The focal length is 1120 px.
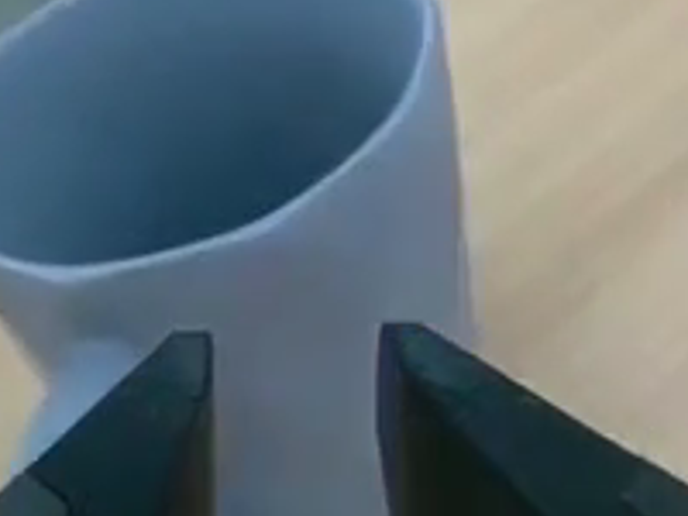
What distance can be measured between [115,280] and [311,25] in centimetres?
7.4

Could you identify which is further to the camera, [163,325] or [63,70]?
[63,70]

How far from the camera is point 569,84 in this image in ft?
1.009

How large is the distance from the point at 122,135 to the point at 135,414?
13.7 cm

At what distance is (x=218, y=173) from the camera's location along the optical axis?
22.5 centimetres

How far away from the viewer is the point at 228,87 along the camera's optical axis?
0.216 m

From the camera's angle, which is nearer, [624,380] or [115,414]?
[115,414]

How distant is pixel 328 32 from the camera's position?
0.673 feet

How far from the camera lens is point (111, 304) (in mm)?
157

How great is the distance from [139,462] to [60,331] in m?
0.093

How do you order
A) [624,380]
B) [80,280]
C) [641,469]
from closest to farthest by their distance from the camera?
[641,469] < [80,280] < [624,380]

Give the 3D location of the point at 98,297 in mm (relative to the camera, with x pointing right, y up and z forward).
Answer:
(-35, -6, 156)

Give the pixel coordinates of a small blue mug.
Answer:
[211,208]

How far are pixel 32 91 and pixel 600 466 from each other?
0.150 metres

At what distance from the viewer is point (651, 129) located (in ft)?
0.944

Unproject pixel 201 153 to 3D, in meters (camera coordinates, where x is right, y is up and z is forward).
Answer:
(-0.029, 0.021, 0.222)

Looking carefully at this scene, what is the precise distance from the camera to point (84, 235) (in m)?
0.210

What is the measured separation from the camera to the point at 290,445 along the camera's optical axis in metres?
0.186
